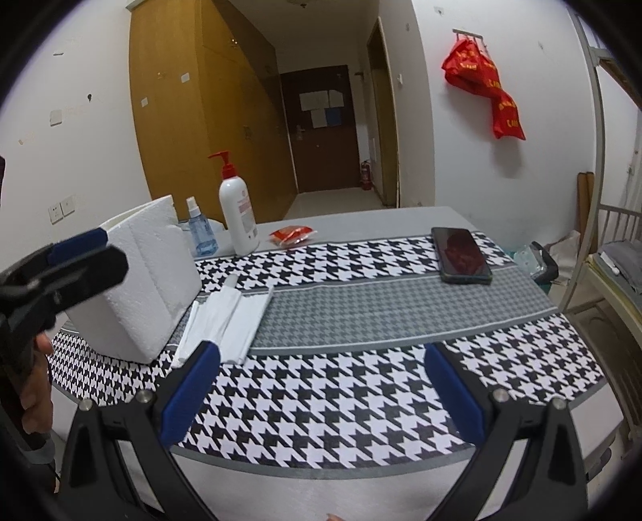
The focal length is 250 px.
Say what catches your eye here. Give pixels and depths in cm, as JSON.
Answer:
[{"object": "box", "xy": [136, 281], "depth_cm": 22.3}, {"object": "red packet", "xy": [290, 235], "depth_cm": 43.9}, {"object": "black phone", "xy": [461, 255], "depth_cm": 32.8}, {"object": "cloth", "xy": [224, 321], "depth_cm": 27.8}, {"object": "small blue spray bottle", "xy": [200, 233], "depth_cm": 46.4}]

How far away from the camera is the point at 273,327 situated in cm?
27.8

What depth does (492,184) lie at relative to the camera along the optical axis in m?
1.136

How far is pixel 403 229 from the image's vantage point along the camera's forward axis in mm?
454

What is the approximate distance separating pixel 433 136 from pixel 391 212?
35.02 inches

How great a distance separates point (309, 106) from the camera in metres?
3.113

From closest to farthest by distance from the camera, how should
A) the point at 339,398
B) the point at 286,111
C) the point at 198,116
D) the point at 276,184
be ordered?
1. the point at 339,398
2. the point at 198,116
3. the point at 276,184
4. the point at 286,111

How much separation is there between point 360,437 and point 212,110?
5.662 ft

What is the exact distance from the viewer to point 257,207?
2.057 m

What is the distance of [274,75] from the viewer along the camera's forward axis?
259.1 centimetres

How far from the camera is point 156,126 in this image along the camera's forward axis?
112.9 centimetres

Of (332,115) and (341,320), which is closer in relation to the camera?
(341,320)

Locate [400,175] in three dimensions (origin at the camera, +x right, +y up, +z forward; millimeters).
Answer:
(666, 818, 1885)

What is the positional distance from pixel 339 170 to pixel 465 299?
377.2cm

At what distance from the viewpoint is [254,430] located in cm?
16.9

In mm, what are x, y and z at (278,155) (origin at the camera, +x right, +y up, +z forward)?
(-544, 1470, 2810)

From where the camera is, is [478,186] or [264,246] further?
[478,186]

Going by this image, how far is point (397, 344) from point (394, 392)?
2.22 inches
